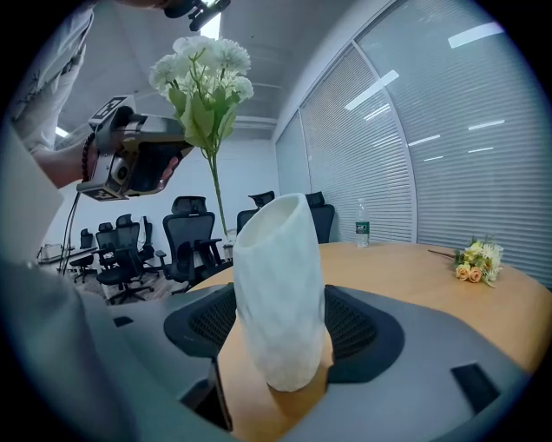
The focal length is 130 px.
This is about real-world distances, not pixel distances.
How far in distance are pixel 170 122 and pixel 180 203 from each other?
3.826 feet

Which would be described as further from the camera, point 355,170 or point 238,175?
point 238,175

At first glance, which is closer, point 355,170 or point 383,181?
point 383,181

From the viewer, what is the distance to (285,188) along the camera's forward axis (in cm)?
237.5

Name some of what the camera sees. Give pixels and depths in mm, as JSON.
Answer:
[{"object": "white vase", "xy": [279, 284], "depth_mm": 67}]

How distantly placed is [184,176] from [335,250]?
118.44 inches

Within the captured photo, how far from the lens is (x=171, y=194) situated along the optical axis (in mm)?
2279

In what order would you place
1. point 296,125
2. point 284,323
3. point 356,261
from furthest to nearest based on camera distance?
point 296,125, point 356,261, point 284,323

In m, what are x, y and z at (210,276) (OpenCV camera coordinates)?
(-0.580, 0.493, 1.045)

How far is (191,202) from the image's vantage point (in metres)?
1.09

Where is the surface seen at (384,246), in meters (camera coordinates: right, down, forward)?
(0.512, 0.120, 0.507)

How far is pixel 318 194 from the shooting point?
4.310 ft

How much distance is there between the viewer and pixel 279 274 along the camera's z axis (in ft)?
0.22

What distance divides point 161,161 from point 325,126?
153.0 centimetres

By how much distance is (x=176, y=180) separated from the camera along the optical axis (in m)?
2.30

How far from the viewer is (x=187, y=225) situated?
1.10 m

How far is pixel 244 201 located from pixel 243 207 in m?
0.15

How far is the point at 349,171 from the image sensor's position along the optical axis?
1.00 metres
